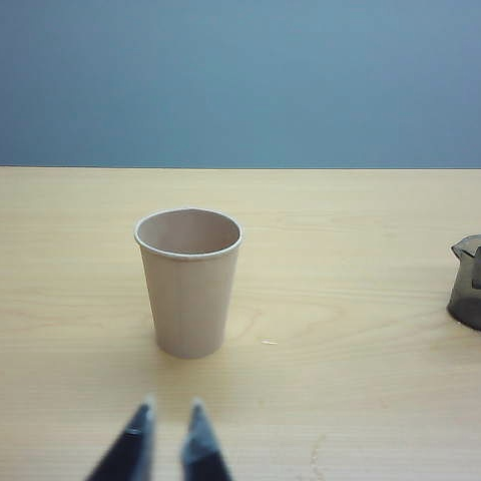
Question for the scene: gripper goes 7 centimetres ahead in its facing direction — is the paper cup still beyond it?
(A) Yes
(B) No
-> A
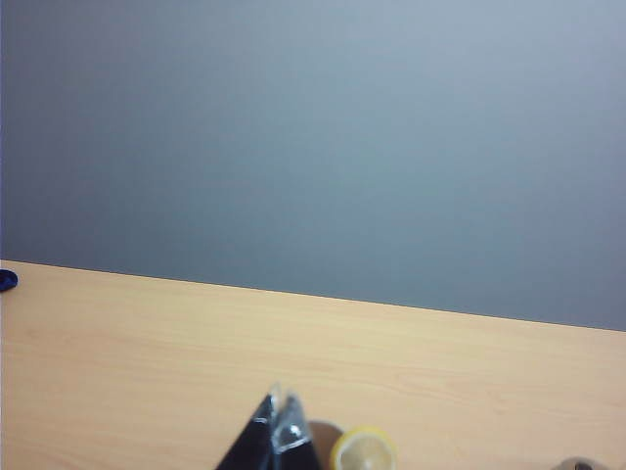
Question for the scene: gripper goes 10 centimetres ahead in its facing direction — is the paper cup still beyond it?
(A) No
(B) Yes
-> B
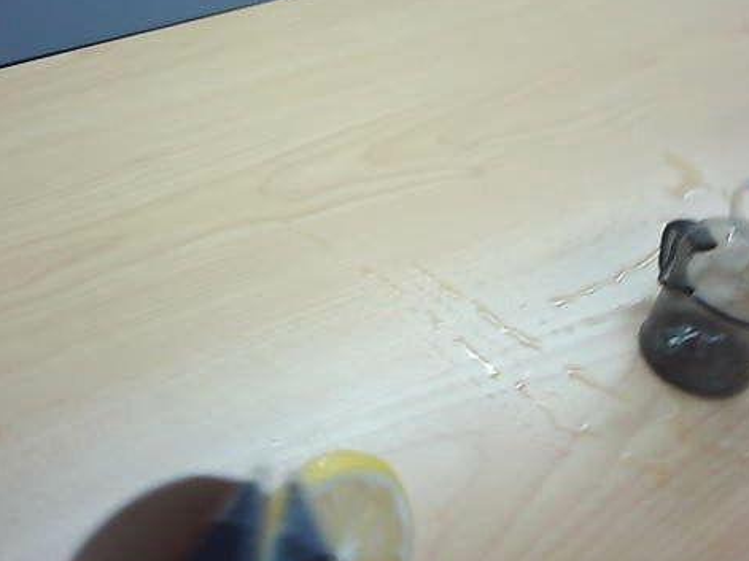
Question for the scene: gripper goes 5 centimetres ahead in its facing direction — is the paper cup at [143, 545] still beyond it?
(A) Yes
(B) No
-> A
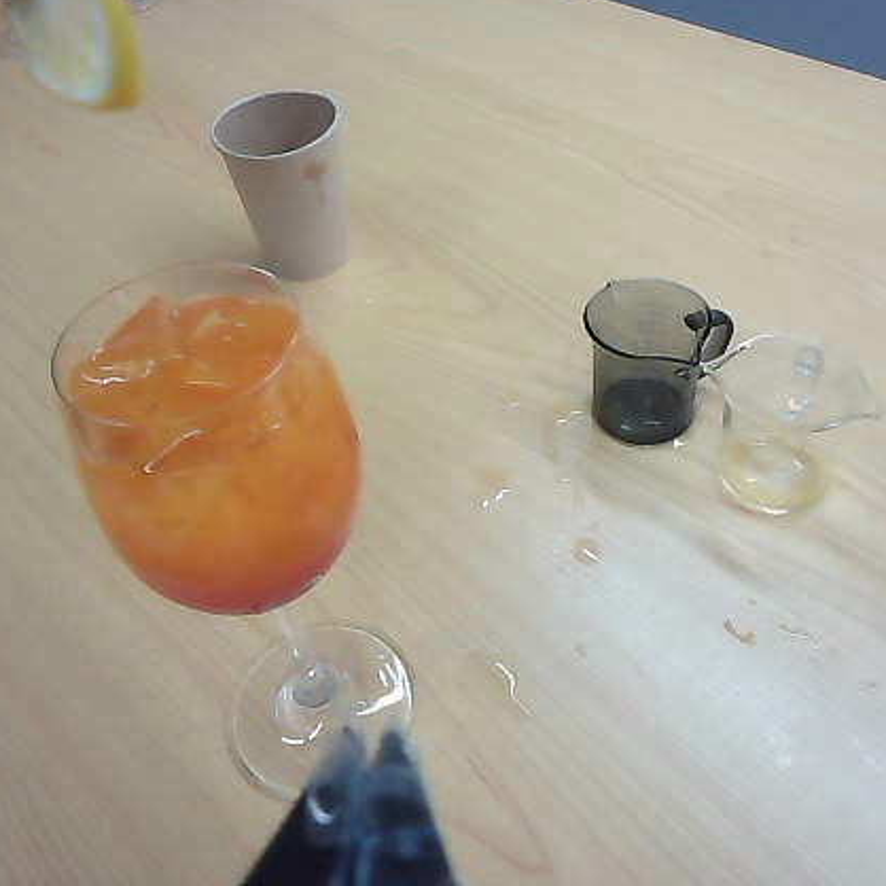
Question for the scene: gripper goes 20 centimetres ahead in its facing direction — is the yellow round at [71, 3] still beyond it?
(A) No
(B) Yes
-> A
